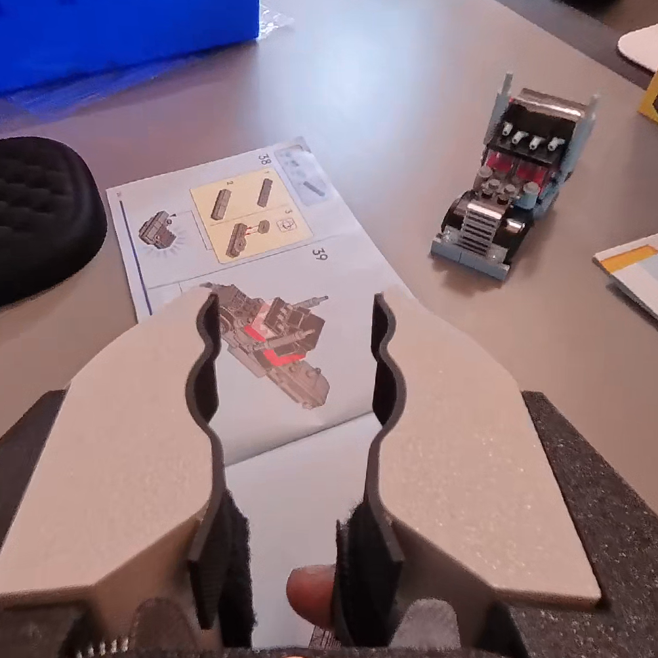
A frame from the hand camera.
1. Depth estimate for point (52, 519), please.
69mm.
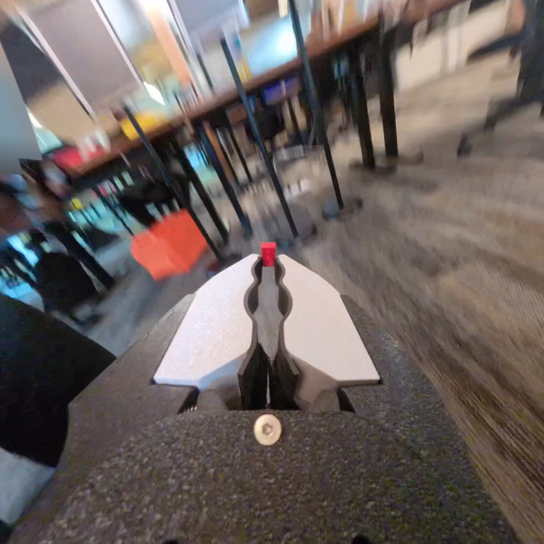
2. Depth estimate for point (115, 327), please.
1316mm.
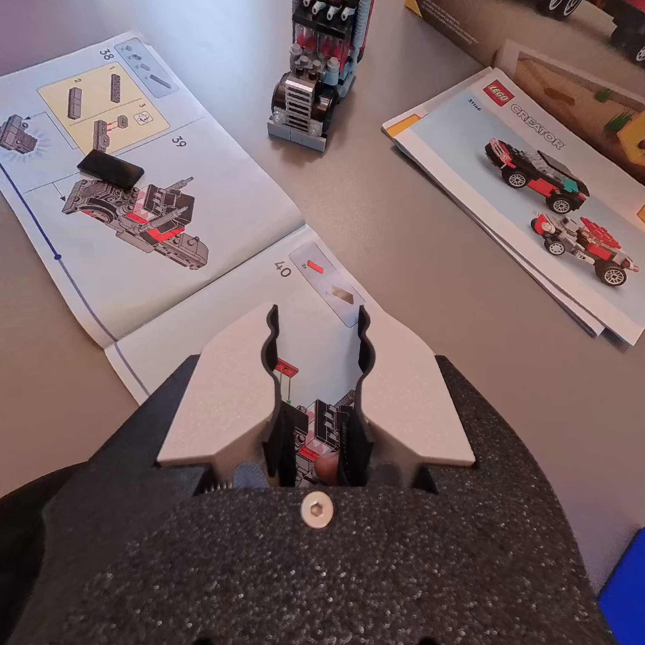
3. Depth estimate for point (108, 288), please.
140mm.
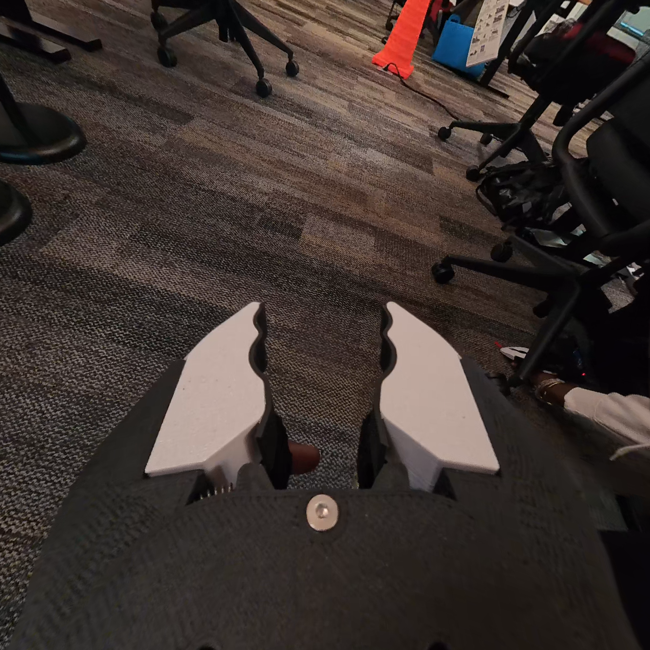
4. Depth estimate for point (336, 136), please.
1232mm.
